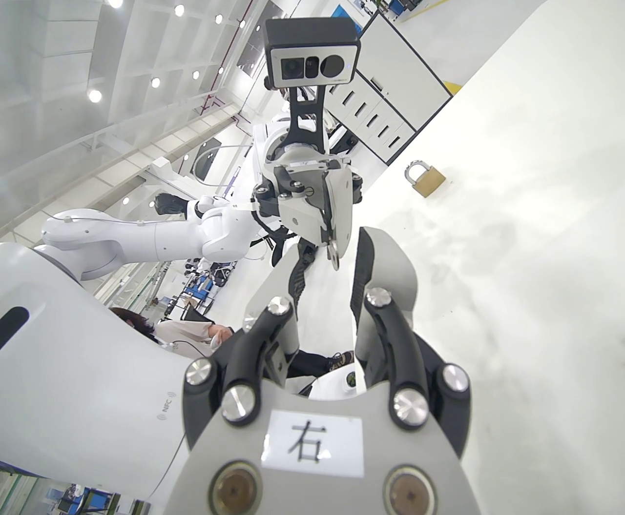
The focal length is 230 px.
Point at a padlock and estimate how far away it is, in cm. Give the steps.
Position in the image: (430, 179)
Endpoints: (413, 187), (431, 167)
Size in the image = √((431 − 413)² + (187 − 167)²) = 27 px
Actual size ≈ 4.1 cm
Depth = focal length × actual size / size in the image = 230 × 4.1 / 27 = 34.9 cm
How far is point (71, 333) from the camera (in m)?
0.30
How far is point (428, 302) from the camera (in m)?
0.28
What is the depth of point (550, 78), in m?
0.27
